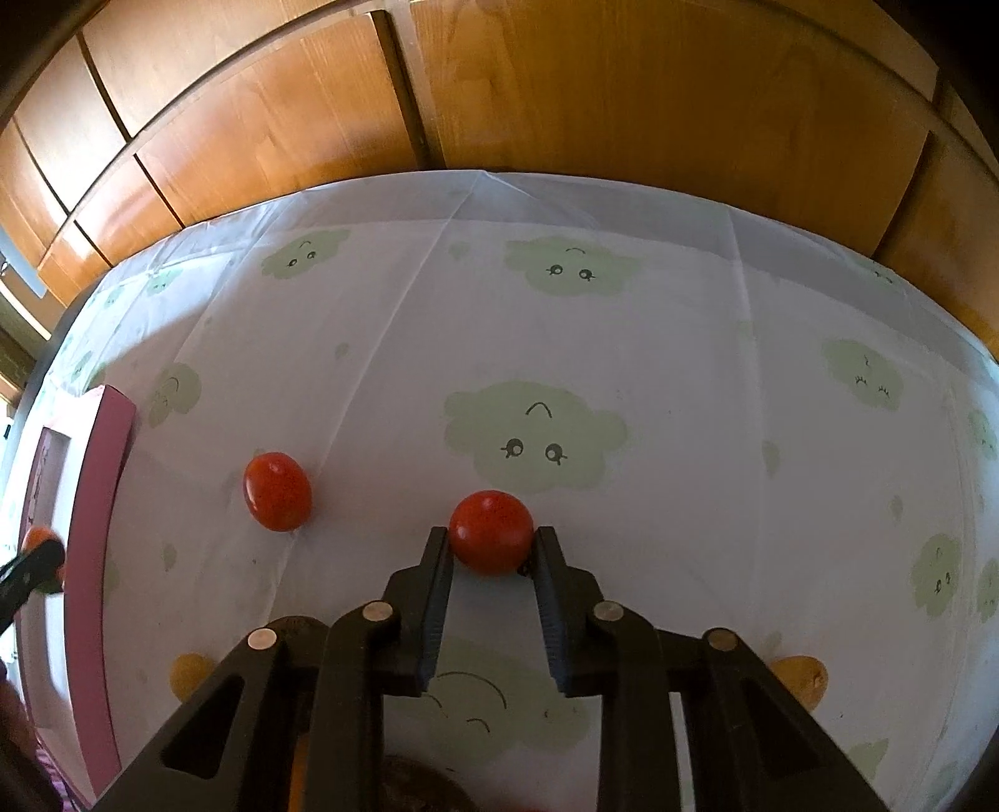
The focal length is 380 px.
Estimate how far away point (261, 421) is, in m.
0.153
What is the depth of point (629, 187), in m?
0.198
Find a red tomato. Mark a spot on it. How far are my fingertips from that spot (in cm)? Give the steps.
Where the fingertips would meet: at (495, 542), depth ~ 12.9 cm
Red tomato: at (491, 531), depth ~ 10.6 cm
Forward = object depth - fingertip depth = 10.6 - 12.9 = -2.3 cm
Right of the fingertips ~ -0.1 cm
Down from the fingertips ~ -1.0 cm
Total distance = sqrt(forward**2 + right**2 + down**2) = sqrt((-2.3)**2 + (-0.1)**2 + (-1.0)**2) = 2.5 cm
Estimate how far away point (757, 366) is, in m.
0.137
